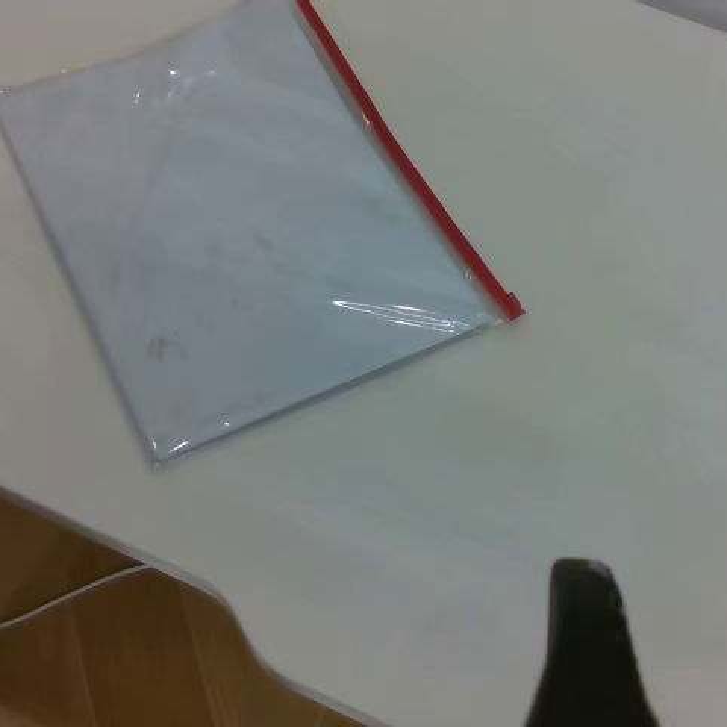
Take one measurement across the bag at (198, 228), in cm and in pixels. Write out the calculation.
True size ≈ 23.4 cm
Edge pixels: (70, 281), (399, 146)
Size in pixels = √((399 − 70)² + (281 − 146)²) = 356 px
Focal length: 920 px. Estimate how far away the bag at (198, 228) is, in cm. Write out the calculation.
Depth = focal length × true size ÷ size in pixels = 920 × 23.4 ÷ 356 = 60.5 cm
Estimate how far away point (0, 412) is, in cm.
51.3
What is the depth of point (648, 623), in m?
0.479
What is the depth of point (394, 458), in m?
0.516
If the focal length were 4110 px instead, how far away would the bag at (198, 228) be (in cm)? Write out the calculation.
Depth = focal length × true size ÷ size in pixels = 4110 × 23.4 ÷ 356 = 270.2 cm
